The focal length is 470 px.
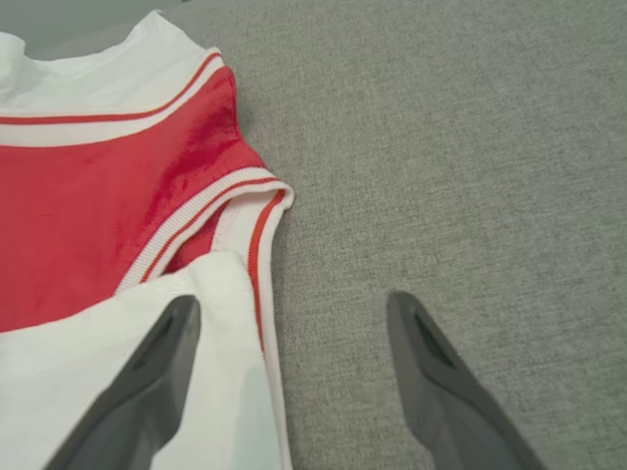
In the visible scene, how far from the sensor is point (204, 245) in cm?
16.3

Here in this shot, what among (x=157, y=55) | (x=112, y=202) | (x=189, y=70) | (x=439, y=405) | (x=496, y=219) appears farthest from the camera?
(x=157, y=55)

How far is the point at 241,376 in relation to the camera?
128 millimetres

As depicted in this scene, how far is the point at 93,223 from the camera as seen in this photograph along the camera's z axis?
0.181 m

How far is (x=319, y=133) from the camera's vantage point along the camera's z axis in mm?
200

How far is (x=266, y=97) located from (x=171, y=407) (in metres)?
0.172

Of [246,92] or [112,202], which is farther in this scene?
[246,92]

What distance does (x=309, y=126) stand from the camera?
0.204 metres

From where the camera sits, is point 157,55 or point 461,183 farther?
point 157,55

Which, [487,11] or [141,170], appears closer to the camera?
[141,170]

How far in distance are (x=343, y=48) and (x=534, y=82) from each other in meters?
0.089

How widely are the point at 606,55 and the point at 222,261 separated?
0.174 meters

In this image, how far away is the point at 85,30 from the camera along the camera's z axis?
617mm

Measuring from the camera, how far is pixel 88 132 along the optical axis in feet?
0.694

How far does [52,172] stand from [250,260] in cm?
11.6

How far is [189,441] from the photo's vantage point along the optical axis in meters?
0.123

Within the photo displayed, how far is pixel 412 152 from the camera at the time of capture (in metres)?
0.183

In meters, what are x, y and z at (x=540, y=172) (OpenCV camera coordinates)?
(0.078, -0.021, 0.167)

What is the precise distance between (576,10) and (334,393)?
0.666ft

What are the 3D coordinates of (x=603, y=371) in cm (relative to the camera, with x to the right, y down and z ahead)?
(7.7, 3.6, 12.6)

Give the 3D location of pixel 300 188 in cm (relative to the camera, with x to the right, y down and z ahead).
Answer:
(-0.5, -1.8, 18.2)

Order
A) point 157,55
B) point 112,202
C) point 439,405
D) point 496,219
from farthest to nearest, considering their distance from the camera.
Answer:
point 157,55
point 112,202
point 496,219
point 439,405

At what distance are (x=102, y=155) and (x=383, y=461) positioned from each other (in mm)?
169
